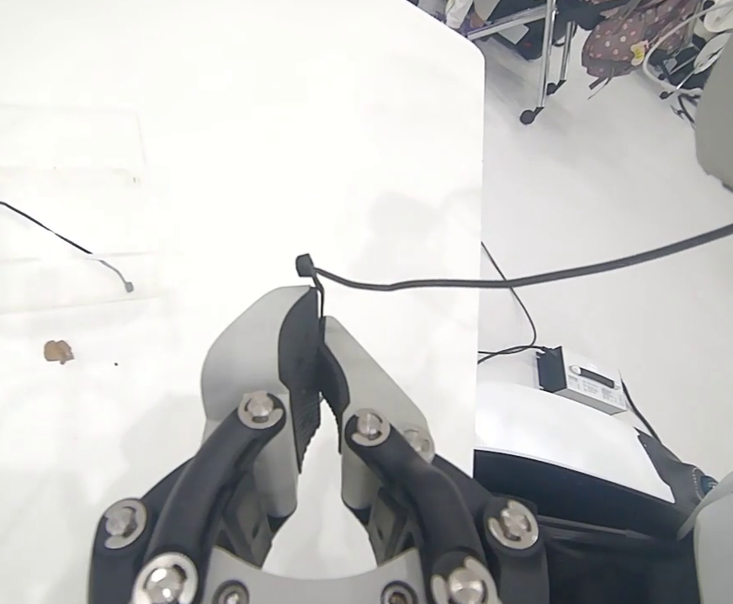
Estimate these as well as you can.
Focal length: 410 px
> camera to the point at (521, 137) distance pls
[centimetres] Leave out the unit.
189.0
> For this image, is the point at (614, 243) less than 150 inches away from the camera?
Yes
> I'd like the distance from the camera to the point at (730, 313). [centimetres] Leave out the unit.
201.5
